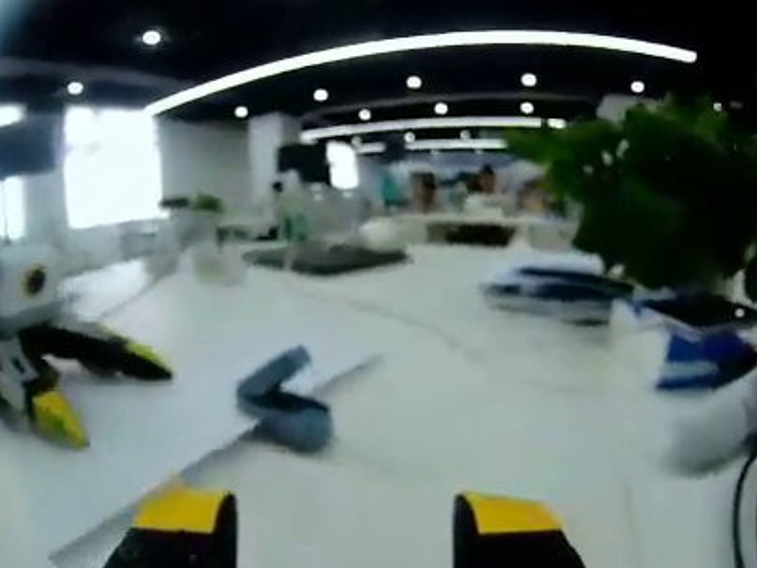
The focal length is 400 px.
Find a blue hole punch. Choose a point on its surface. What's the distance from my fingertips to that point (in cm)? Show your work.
Where the fingertips would meet: pixel (370, 479), depth ~ 12.8 cm
Blue hole punch: pixel (297, 422), depth ~ 22.3 cm
Ahead = object depth - fingertip depth = 22.3 - 12.8 = 9.5 cm
Right of the fingertips ~ -3.4 cm
Down from the fingertips ~ 0.5 cm
Straight-line distance = sqrt(ahead**2 + right**2 + down**2) = sqrt(9.5**2 + (-3.4)**2 + 0.5**2) = 10.1 cm
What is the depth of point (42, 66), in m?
2.562
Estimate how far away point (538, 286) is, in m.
0.499
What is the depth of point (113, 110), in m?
4.098
